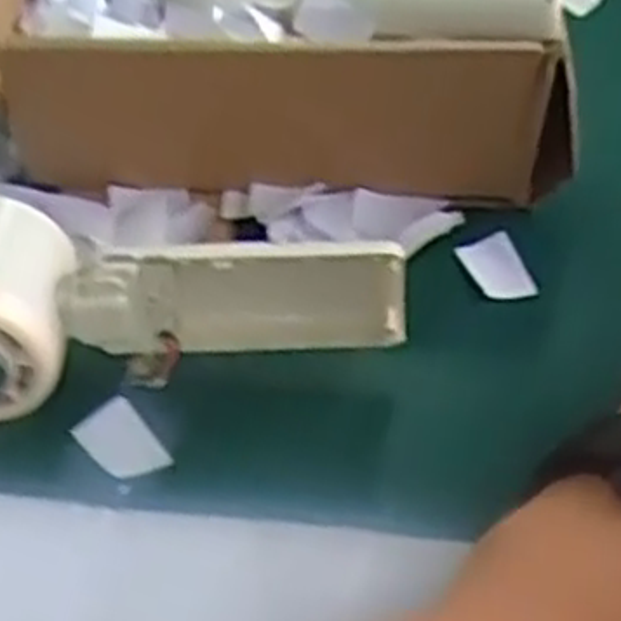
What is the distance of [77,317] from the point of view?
15.68 inches

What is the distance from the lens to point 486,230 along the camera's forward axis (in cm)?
47.1

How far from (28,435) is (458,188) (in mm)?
190

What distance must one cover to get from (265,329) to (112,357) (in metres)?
0.05

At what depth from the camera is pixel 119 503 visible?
1.246 ft

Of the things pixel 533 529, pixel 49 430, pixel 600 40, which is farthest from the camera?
pixel 600 40

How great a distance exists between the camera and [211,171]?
472mm

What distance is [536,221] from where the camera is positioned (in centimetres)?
47.5

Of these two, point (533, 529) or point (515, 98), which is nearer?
point (533, 529)

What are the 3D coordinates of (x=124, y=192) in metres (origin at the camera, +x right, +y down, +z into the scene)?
(-0.072, -0.046, 0.481)

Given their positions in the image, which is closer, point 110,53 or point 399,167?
point 110,53

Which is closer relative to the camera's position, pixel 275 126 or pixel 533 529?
pixel 533 529

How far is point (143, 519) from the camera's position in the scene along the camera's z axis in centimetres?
37.2

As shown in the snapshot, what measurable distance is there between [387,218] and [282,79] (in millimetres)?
68

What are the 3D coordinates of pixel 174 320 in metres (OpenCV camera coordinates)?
(-0.045, 0.004, 0.414)

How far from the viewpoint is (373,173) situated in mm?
473

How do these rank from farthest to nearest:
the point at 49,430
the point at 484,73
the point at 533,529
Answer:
1. the point at 484,73
2. the point at 49,430
3. the point at 533,529

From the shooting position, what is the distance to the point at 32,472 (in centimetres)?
38.9

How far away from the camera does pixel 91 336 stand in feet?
1.33

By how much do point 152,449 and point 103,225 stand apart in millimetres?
105

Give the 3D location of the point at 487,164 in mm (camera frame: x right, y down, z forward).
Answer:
(67, -55, 469)

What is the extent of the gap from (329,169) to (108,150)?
83mm

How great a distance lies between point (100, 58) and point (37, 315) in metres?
0.10
